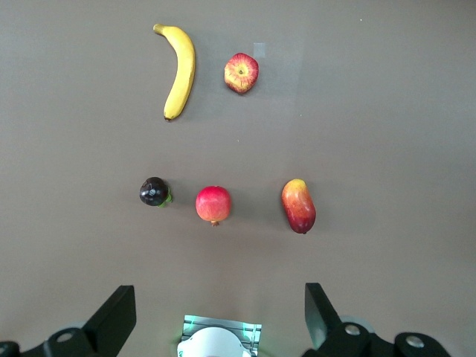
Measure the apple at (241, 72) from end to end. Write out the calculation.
Physical span ~ 6.9 cm
Edge pixels: (233, 89), (249, 56)
Span in the image = sqrt((249 - 233)**2 + (89 - 56)**2) = 37 px
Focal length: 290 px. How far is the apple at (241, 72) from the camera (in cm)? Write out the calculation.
Depth = focal length * physical span / span in the image = 290 * 6.9 / 37 = 54.1 cm
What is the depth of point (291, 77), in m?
0.61
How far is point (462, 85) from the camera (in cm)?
60.7
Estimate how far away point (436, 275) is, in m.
0.70
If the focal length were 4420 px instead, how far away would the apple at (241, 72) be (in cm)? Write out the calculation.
Depth = focal length * physical span / span in the image = 4420 * 6.9 / 37 = 824.3 cm
